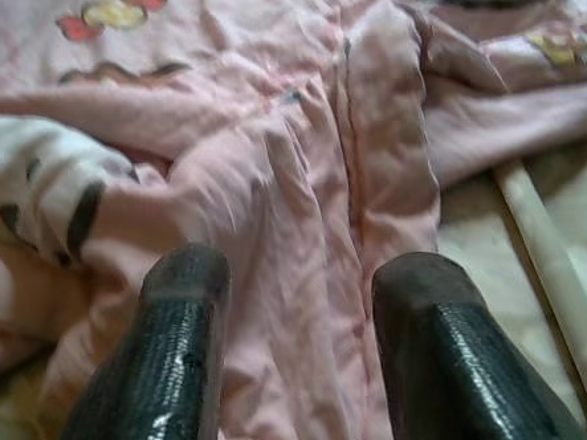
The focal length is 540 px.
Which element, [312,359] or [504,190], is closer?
[312,359]

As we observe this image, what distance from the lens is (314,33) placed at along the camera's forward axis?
452mm

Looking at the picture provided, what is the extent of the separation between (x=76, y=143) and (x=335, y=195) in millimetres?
153

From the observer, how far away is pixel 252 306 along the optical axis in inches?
10.97

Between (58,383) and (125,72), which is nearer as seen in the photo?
(58,383)

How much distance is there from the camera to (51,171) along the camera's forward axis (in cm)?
26.6

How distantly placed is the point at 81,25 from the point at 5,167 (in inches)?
11.25

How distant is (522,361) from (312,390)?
0.21 m

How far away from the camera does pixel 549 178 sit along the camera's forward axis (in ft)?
1.27

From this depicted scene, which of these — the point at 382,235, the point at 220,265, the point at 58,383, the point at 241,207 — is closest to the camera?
the point at 220,265

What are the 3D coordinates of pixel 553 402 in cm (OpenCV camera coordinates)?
(2.9, 2.1, 6.1)

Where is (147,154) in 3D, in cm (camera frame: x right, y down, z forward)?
(-9.6, -4.3, 34.6)

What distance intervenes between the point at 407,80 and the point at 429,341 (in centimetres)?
28.1

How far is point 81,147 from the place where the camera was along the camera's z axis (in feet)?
0.94

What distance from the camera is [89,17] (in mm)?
533

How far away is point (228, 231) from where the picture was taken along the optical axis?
0.823 feet

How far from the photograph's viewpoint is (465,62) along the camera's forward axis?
397mm

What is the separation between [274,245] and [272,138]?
0.07 meters

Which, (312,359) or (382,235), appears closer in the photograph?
(312,359)

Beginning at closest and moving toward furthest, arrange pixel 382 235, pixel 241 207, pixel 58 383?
1. pixel 58 383
2. pixel 241 207
3. pixel 382 235

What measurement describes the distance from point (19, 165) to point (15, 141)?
0.072 feet

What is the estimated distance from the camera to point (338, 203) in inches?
12.79

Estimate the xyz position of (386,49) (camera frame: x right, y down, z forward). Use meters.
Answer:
(0.057, -0.106, 0.342)
